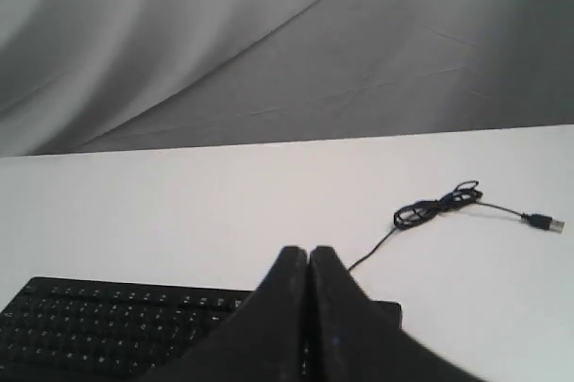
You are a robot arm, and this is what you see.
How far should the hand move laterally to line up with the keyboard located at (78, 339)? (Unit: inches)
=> From here, 8.6in left.
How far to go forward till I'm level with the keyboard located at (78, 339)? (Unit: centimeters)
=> 28.0cm along the approach axis.
